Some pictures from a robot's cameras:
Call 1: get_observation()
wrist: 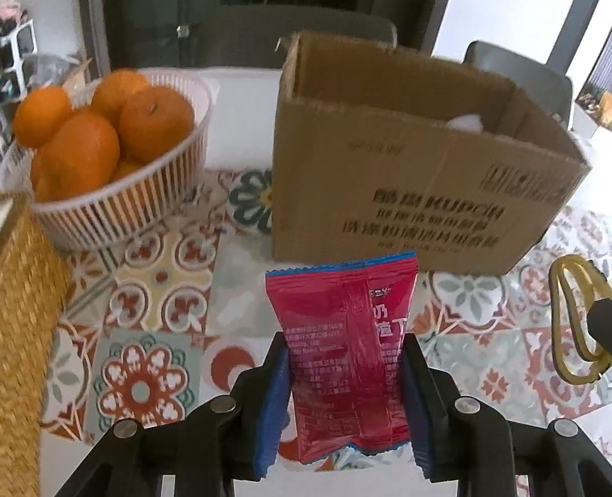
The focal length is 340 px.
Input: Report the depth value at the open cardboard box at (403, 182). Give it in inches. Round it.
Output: 8
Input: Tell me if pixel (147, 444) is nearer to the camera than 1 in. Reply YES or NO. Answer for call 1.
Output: NO
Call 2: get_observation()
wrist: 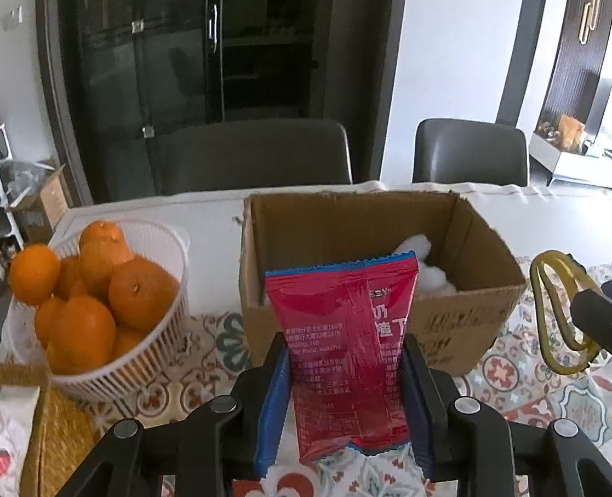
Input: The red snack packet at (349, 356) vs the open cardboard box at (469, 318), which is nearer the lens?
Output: red snack packet
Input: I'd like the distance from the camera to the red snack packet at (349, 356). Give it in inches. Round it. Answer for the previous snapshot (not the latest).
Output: 4
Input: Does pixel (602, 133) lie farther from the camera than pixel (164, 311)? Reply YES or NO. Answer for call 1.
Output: YES
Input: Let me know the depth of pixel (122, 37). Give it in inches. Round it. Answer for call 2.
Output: 43
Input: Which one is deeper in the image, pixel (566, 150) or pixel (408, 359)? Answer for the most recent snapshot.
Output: pixel (566, 150)
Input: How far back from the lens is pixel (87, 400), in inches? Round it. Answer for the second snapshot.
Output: 11
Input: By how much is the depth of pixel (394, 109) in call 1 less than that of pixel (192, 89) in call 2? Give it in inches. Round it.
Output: 39
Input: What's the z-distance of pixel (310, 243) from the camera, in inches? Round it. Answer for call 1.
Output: 10
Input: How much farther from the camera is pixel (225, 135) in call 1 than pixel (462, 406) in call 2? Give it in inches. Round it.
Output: 13
